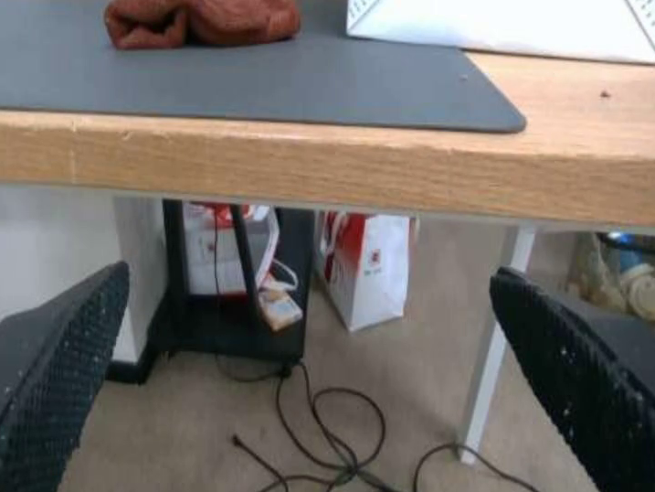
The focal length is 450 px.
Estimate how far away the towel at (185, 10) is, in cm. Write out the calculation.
Physical span ≈ 13.5 cm
Edge pixels: (104, 13), (297, 6)
Apparent span = √((297 − 104)² + (13 − 6)²) = 193 px
Distance = focal length × physical span / apparent span = 450 × 13.5 / 193 = 31.5 cm
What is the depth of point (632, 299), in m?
1.264
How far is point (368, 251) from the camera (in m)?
1.248
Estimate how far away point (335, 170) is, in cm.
18.1
